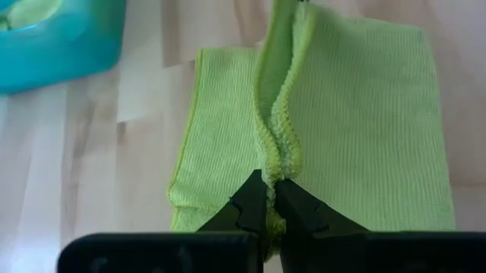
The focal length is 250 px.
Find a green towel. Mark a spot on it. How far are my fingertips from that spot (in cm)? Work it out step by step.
Where the fingertips would meet: at (267, 181), depth ~ 11.0 cm
Green towel: at (316, 110), depth ~ 16.0 cm
Forward = object depth - fingertip depth = 16.0 - 11.0 = 5.0 cm
Right of the fingertips ~ 3.6 cm
Down from the fingertips ~ -3.8 cm
Distance = sqrt(forward**2 + right**2 + down**2) = sqrt(5.0**2 + 3.6**2 + (-3.8)**2) = 7.2 cm
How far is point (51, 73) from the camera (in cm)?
22.9
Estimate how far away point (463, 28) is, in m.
0.168
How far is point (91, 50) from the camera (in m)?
0.213
